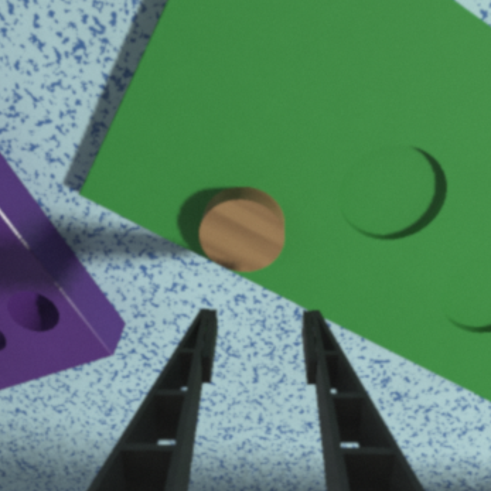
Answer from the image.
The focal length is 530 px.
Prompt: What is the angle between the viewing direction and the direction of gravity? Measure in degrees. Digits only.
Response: 33

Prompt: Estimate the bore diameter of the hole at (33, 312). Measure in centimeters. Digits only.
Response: 2.0

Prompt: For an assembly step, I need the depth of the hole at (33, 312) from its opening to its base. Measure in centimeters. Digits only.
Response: 1.5

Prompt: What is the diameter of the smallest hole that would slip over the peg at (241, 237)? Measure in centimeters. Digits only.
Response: 2.8

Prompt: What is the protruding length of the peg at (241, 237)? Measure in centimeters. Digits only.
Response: 0.9

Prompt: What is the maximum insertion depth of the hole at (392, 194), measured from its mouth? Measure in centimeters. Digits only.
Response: 0.3

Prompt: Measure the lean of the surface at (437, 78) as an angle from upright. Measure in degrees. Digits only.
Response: 90

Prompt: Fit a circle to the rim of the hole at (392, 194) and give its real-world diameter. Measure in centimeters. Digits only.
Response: 3.6

